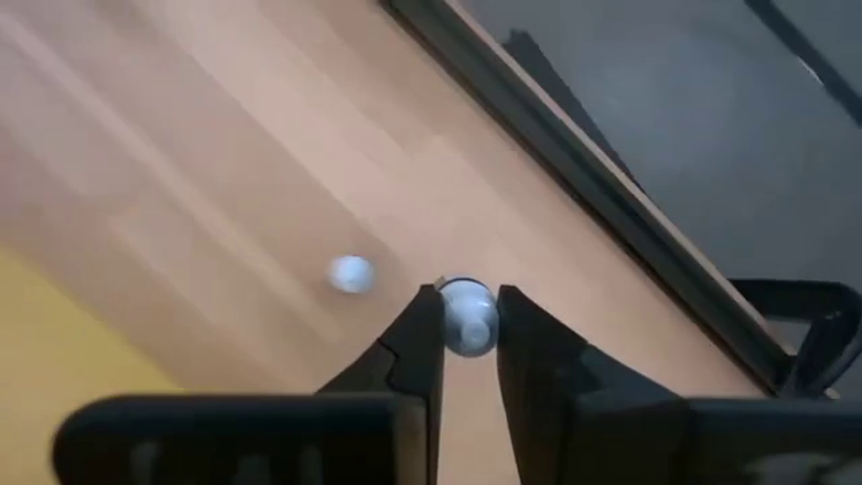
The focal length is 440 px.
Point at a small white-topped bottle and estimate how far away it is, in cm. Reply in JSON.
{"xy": [469, 319], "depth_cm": 9.9}
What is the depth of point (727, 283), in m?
0.26
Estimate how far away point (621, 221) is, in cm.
25.5
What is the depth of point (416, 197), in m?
0.24
